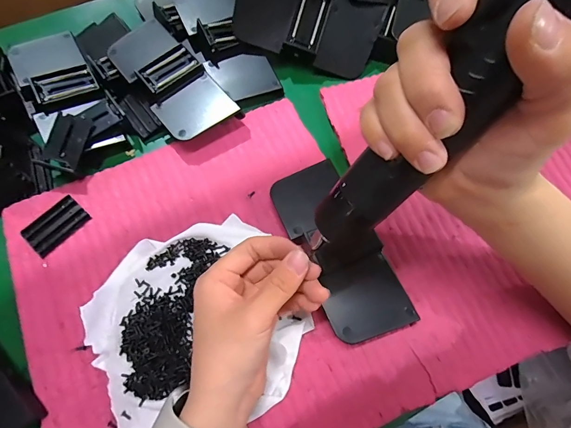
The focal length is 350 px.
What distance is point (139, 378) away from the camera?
10.88 inches

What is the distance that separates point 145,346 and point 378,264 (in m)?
0.20

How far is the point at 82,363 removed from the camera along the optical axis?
0.29 m

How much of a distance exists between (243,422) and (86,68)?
1.254ft

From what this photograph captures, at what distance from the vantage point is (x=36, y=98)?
352mm

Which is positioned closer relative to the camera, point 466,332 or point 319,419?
point 319,419

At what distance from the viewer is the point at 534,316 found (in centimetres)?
30.0

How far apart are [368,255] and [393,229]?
0.05m

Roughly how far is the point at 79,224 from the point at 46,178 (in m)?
0.07

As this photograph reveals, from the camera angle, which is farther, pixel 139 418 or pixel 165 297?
pixel 165 297

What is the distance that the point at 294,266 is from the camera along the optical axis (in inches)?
9.23

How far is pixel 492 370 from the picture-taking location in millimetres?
289

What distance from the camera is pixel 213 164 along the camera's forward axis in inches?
14.25

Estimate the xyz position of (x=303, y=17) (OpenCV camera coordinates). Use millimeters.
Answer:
(20, -215, 384)

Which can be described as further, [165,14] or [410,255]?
[165,14]

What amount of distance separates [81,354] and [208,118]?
242 mm

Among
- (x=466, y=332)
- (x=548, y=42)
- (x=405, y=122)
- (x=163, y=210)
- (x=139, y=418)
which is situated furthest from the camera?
(x=163, y=210)

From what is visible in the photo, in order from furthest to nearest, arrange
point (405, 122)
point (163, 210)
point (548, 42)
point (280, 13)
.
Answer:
point (280, 13) > point (163, 210) > point (405, 122) > point (548, 42)

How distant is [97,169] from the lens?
1.184ft

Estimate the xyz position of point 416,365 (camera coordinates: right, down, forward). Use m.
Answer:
(0.108, 0.125, 0.289)

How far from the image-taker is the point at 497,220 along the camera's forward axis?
0.655 feet

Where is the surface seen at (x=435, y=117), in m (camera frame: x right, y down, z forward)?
(0.062, -0.040, 0.144)

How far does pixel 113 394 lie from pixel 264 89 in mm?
322
